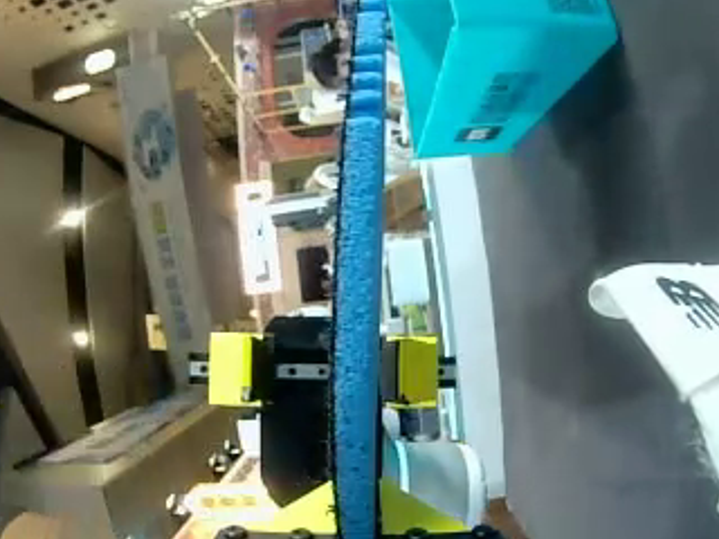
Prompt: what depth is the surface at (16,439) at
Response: 5.34 meters

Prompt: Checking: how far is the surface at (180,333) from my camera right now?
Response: 7.83 meters

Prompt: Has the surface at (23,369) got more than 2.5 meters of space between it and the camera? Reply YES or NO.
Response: YES

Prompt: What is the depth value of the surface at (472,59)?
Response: 0.37 meters

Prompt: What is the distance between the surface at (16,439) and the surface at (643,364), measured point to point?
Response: 7.69 meters

